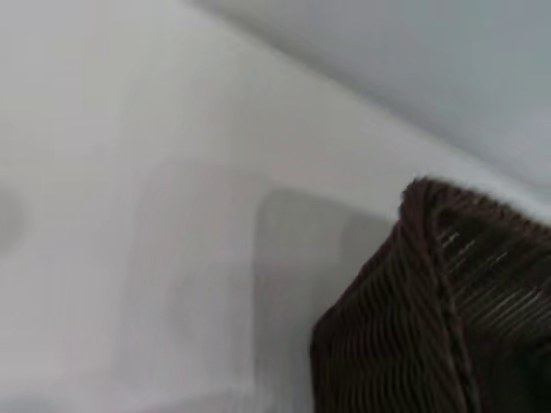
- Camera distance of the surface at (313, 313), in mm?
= 350
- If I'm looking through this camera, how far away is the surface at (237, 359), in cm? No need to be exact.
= 30
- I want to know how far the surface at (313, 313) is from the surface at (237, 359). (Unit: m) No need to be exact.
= 0.07
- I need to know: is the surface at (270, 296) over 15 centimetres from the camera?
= Yes
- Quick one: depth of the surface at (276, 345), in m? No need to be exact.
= 0.32
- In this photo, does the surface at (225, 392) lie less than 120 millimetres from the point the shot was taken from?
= No
